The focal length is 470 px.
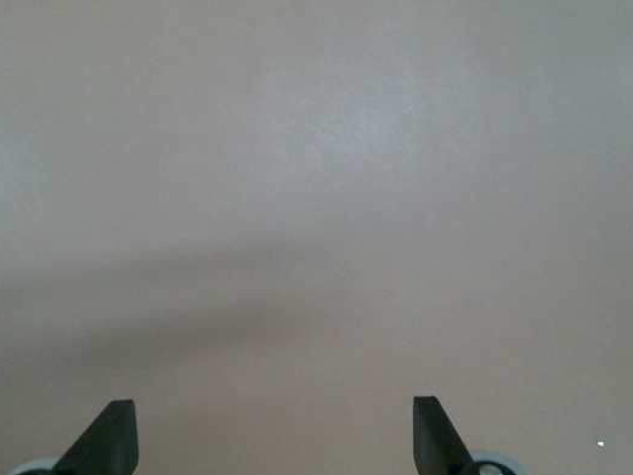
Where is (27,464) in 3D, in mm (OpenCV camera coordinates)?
(-399, 314, 638)

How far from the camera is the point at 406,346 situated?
64.8 cm

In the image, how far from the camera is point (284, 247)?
62.4 centimetres

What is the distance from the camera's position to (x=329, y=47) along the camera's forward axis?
597 millimetres

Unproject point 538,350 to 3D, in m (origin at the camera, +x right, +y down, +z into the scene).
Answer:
(0.309, 0.157, 0.658)

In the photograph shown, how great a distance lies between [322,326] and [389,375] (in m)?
0.117

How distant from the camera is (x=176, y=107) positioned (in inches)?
23.46

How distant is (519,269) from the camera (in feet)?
2.111

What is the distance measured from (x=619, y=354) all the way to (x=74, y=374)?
2.473 ft

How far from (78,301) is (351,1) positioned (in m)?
0.529

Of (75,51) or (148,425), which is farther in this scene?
(148,425)

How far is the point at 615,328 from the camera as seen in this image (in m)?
0.660

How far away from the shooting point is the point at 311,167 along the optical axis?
61.3 centimetres

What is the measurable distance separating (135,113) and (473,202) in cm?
45.6

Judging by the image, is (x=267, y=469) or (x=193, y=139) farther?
(x=267, y=469)

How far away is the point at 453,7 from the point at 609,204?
1.102 ft

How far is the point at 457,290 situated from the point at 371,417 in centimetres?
21.2

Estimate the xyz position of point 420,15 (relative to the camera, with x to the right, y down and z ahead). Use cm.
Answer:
(13.4, -28.5, 59.8)

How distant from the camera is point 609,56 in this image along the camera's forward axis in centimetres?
61.6

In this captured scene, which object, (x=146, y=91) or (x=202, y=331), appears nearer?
(x=146, y=91)

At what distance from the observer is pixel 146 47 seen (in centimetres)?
58.5
